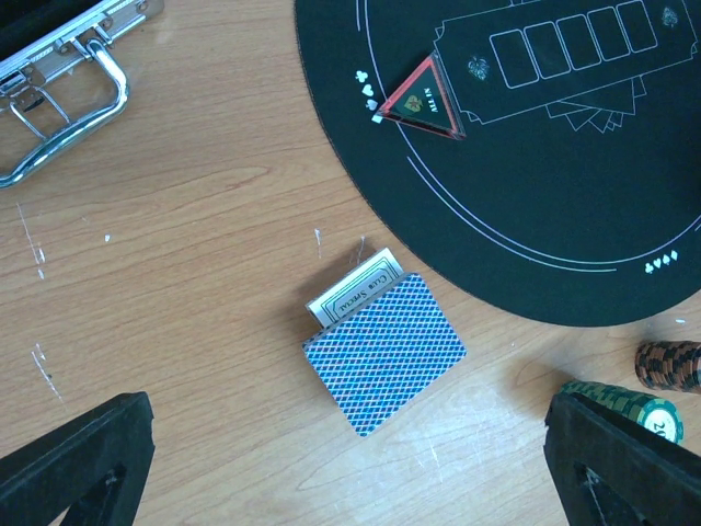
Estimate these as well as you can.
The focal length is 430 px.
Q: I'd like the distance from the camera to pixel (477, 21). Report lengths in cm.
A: Around 33.9 centimeters.
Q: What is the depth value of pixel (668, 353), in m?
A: 0.333 meters.
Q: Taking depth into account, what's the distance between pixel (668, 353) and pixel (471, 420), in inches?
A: My estimate is 6.7 inches.
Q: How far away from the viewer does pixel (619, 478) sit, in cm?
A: Pixel (619, 478) sits about 6.9 centimeters away.
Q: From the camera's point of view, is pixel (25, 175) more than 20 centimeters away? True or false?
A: true
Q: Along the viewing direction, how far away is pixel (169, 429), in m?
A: Looks like 0.255 meters.
